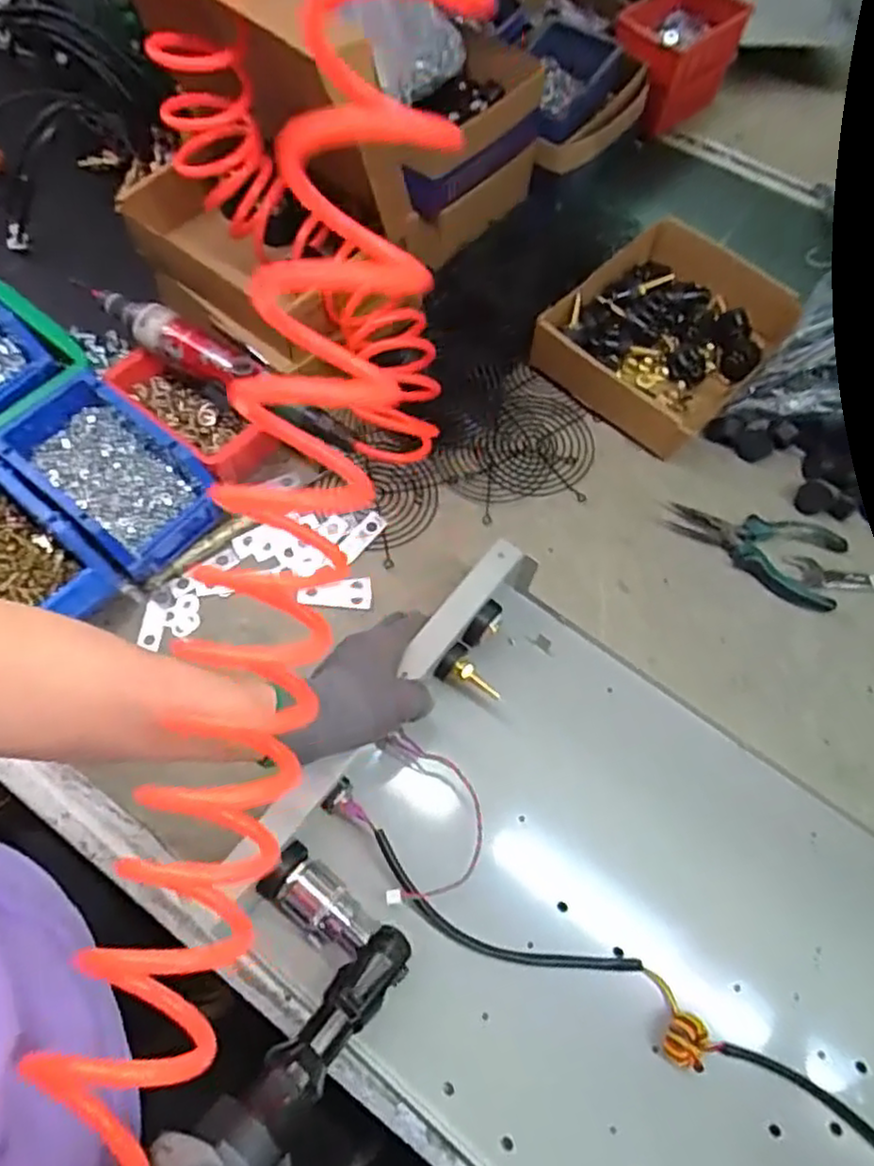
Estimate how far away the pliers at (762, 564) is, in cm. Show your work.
Edges: (675, 503), (839, 584)
Real size parallel to the image plane ≈ 16.0 cm
Size in pixels = √((839 - 675)² + (584 - 503)²) = 183 px
Focal length ≈ 680 px
Distance = focal length × real size / size in pixels = 680 × 16.0 / 183 = 59.5 cm
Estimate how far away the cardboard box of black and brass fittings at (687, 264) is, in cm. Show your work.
Edges: (734, 253), (589, 411)
Real size parallel to the image plane ≈ 21.5 cm
Size in pixels = √((734 - 589)² + (411 - 253)²) = 214 px
Distance = focal length × real size / size in pixels = 680 × 21.5 / 214 = 68.3 cm
